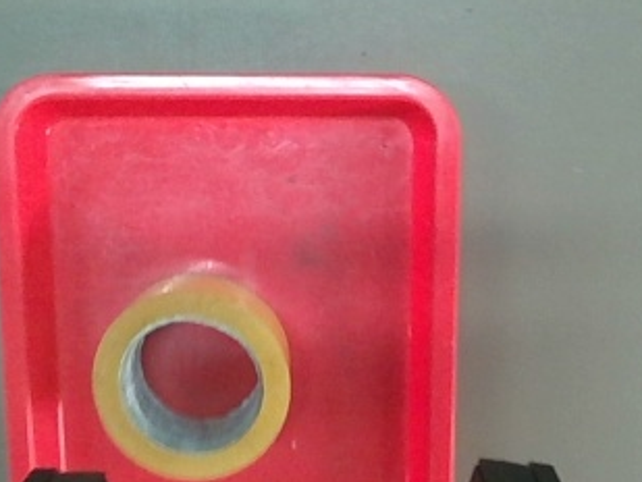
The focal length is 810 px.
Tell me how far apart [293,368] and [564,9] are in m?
0.28

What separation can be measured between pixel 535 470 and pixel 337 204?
0.28 metres

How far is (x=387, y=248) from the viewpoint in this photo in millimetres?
495

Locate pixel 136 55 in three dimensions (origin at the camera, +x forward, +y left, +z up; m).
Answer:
(0.473, 0.108, 0.109)

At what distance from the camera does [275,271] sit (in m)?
0.50

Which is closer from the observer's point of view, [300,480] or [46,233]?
[46,233]

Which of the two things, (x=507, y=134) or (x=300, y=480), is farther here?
(x=300, y=480)

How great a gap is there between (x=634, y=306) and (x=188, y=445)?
11.41 inches

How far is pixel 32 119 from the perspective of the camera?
45.9cm

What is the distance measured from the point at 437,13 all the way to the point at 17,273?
0.29 m

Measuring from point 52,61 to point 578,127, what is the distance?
12.48 inches

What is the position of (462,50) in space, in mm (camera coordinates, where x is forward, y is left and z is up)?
(478, -85, 114)

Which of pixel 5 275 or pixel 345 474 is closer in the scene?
pixel 5 275

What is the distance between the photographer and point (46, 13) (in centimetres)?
46.8

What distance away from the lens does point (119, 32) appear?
18.52 inches

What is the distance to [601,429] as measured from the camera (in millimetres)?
518

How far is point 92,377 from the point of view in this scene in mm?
503

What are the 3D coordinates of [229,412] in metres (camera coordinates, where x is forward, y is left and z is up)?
(0.510, 0.057, -0.108)

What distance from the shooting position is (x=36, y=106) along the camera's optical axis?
45.3 cm

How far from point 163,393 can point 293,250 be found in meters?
0.12

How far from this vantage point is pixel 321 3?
0.47m
